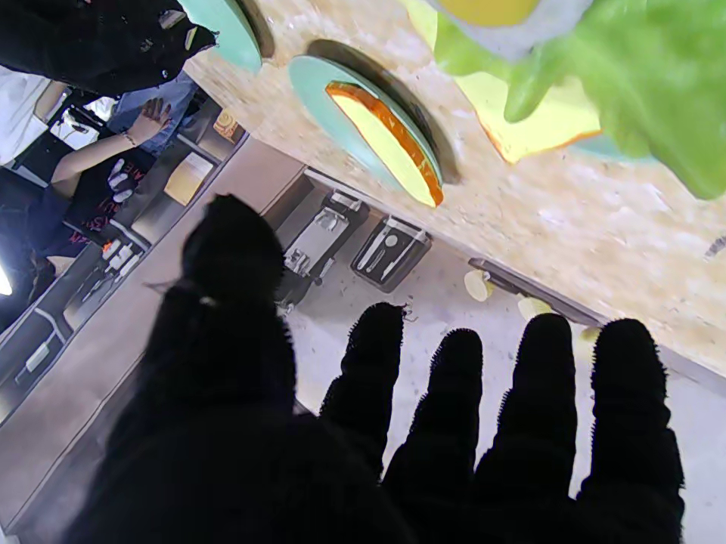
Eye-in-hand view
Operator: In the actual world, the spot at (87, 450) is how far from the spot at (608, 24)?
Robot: 0.853 m
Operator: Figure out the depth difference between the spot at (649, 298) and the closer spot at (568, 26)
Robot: 0.204 m
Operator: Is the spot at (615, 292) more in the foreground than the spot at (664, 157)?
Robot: No
